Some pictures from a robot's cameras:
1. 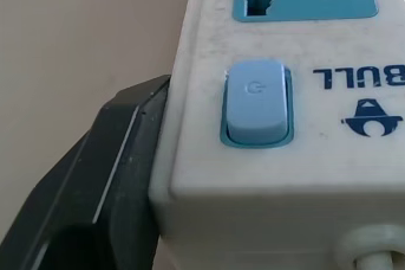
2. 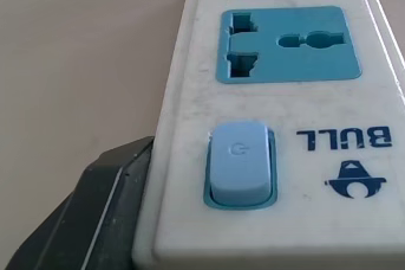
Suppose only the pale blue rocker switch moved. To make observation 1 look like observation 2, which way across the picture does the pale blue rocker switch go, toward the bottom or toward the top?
toward the bottom
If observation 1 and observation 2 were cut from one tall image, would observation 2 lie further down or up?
up
